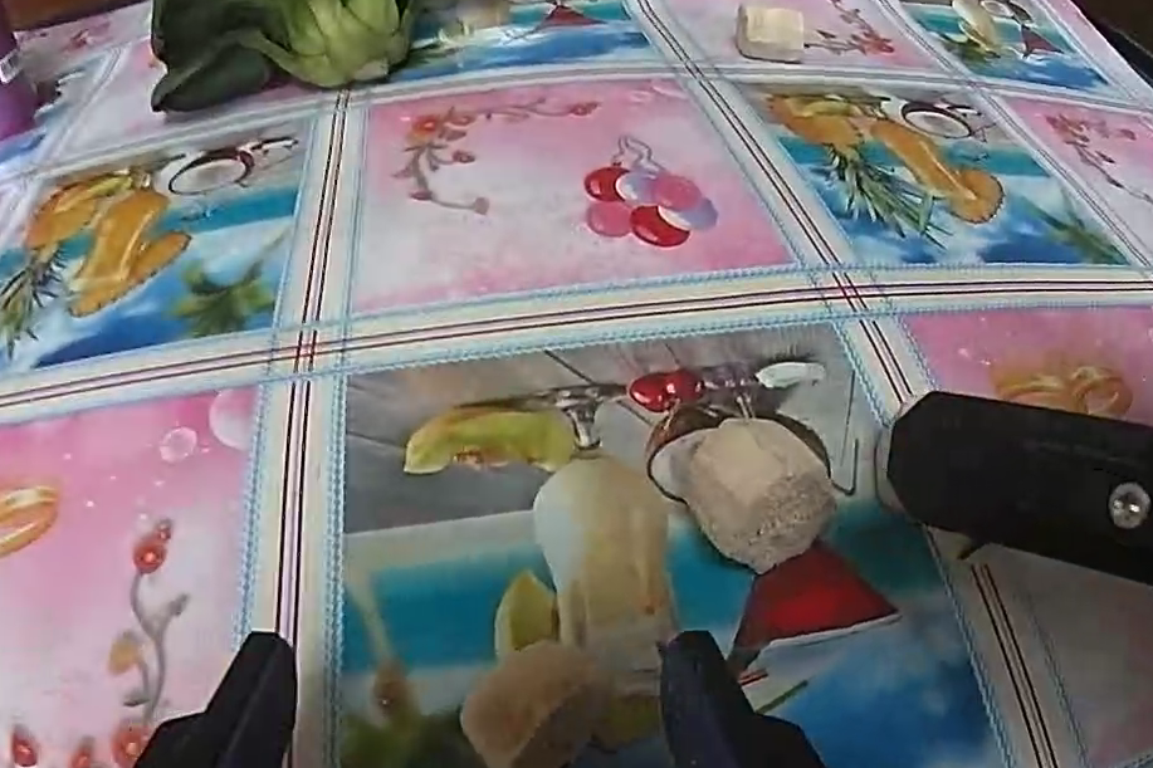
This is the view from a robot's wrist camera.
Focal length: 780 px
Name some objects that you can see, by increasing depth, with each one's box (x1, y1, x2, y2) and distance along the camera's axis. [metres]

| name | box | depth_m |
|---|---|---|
| beige stone-like chunk | [679, 417, 837, 573] | 0.130 |
| beige stone-like chunk | [736, 1, 805, 64] | 0.277 |

